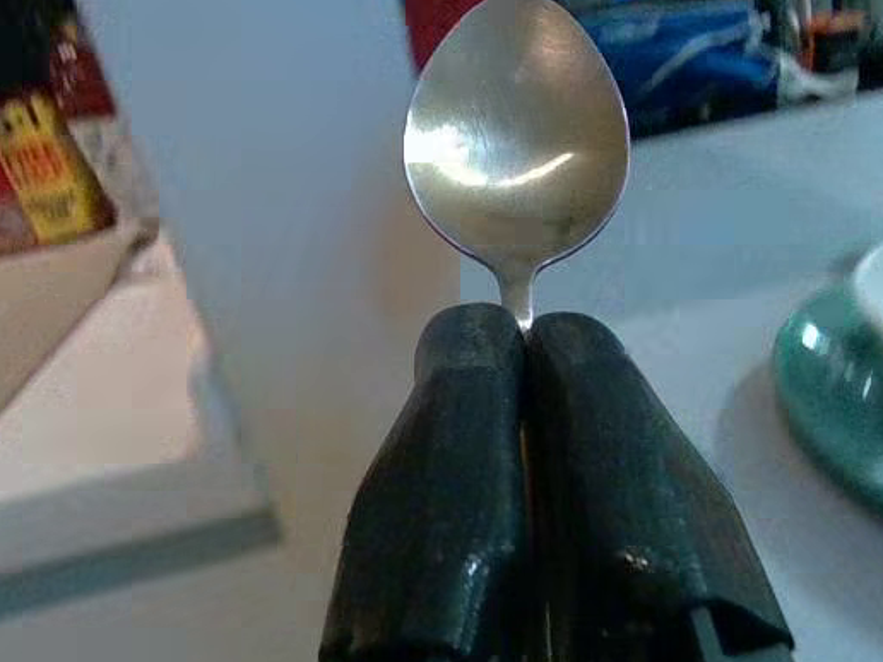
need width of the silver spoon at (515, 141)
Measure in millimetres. 45 mm
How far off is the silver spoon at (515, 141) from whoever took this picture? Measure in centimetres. 13.1 cm
